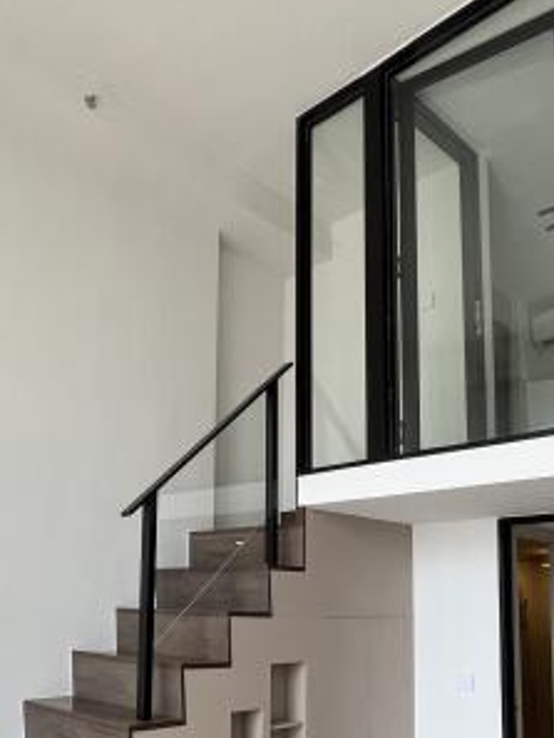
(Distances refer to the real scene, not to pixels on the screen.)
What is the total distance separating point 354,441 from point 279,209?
83.1 inches

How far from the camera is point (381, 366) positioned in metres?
3.39

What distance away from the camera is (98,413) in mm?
3963

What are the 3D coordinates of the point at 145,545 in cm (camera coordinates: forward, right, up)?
(281, -56, -75)

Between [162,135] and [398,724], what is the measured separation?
11.8 ft

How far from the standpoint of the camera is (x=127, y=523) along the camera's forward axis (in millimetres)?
3899

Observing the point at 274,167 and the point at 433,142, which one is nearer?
the point at 433,142

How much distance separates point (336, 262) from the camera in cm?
389

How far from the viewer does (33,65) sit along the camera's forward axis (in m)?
3.74

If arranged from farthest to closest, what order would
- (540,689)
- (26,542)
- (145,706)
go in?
(540,689) → (26,542) → (145,706)

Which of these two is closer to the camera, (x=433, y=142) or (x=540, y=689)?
(x=433, y=142)

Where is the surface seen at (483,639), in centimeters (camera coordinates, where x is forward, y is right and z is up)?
(375, 115, -153)

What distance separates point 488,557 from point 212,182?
9.14 ft

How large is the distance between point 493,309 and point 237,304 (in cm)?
237

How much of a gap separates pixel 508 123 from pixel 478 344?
103 cm

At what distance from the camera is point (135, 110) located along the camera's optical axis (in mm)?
4107

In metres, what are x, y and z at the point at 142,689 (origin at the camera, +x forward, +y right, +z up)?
(2.61, -0.55, -1.31)

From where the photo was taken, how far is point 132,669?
296cm

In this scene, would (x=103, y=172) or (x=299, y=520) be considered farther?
(x=103, y=172)

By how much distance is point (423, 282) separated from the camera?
3488 millimetres

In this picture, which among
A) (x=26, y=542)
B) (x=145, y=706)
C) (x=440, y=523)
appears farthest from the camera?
(x=440, y=523)

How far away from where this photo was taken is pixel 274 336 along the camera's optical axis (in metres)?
5.44

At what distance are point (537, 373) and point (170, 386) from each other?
228cm
